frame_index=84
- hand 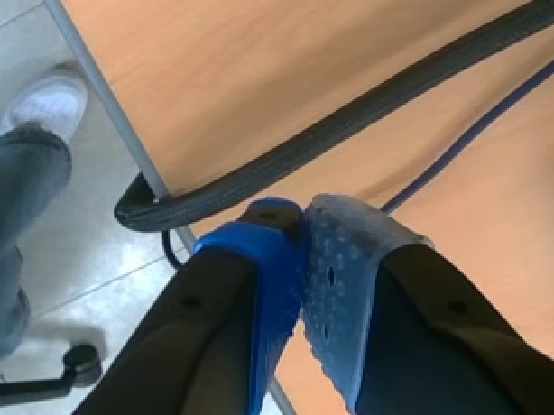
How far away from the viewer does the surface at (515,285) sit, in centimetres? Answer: 41.1 centimetres
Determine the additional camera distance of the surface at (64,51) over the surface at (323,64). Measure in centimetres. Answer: 71.5 centimetres
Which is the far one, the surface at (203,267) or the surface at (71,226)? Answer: The surface at (71,226)
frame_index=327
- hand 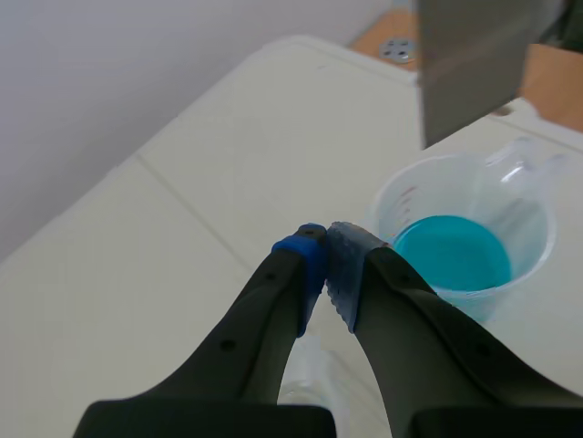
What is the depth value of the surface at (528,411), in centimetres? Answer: 4.2 centimetres
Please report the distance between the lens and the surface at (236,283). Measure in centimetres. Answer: 31.7 centimetres
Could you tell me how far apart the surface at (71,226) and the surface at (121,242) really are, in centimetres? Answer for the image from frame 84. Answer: 8.9 centimetres
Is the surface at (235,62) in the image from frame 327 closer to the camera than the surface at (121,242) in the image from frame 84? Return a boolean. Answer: True
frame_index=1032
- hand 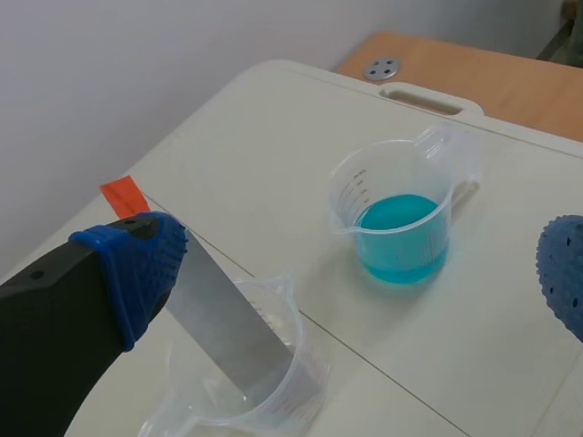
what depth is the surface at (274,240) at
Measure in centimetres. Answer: 43.9 centimetres
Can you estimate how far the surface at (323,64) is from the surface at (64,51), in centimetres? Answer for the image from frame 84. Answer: 81.3 centimetres
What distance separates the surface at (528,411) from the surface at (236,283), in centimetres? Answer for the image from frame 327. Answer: 28.8 centimetres
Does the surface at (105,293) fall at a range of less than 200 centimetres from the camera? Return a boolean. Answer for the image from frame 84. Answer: True
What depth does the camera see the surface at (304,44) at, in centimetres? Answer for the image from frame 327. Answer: 47.5 centimetres
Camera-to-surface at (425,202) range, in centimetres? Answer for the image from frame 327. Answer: 25.4 centimetres
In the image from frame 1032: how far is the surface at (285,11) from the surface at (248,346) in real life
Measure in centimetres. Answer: 71.2 centimetres
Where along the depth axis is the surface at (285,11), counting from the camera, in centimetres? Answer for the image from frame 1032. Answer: 83.3 centimetres
